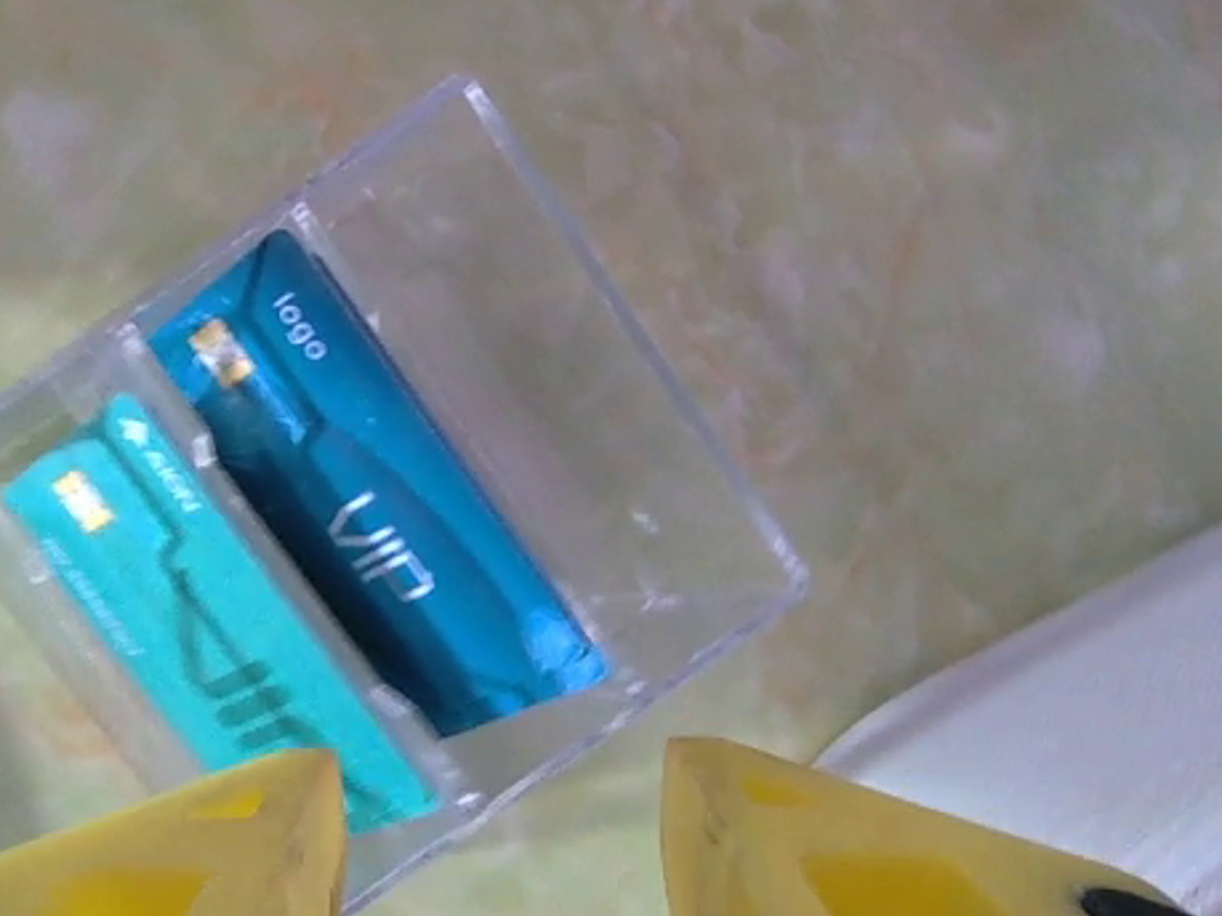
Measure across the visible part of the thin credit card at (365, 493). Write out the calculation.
Actual size ≈ 8.9 cm
Opposite edges: (217, 283), (518, 710)
Apparent size = sqrt((518 - 217)^2 + (710 - 283)^2) = 522 px
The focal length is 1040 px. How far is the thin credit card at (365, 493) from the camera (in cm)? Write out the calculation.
Distance = focal length * actual size / apparent size = 1040 * 8.9 / 522 = 17.7 cm
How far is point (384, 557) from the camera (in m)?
0.18
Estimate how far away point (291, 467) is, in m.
0.18
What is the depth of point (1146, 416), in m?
0.27
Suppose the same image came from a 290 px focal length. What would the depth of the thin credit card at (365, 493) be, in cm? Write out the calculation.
Distance = focal length * actual size / apparent size = 290 * 8.9 / 522 = 4.9 cm
